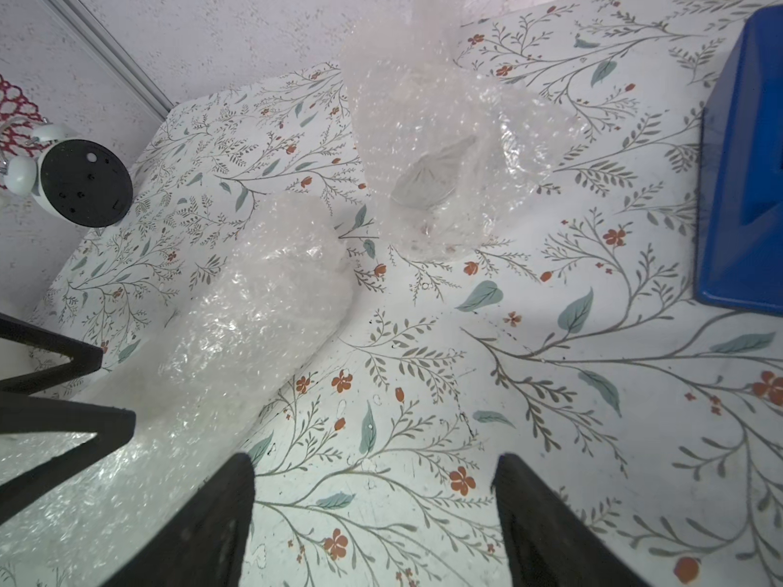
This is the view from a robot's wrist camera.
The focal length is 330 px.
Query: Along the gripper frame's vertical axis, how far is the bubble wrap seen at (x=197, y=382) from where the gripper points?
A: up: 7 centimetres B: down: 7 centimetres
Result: B
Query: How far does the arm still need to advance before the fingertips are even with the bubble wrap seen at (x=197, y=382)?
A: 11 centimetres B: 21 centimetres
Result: A
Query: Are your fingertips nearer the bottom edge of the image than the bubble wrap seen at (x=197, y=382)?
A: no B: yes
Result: B
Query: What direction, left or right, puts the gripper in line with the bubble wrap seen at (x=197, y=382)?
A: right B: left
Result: B
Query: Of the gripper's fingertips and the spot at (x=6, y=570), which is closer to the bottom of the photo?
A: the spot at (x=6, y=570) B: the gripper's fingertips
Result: A
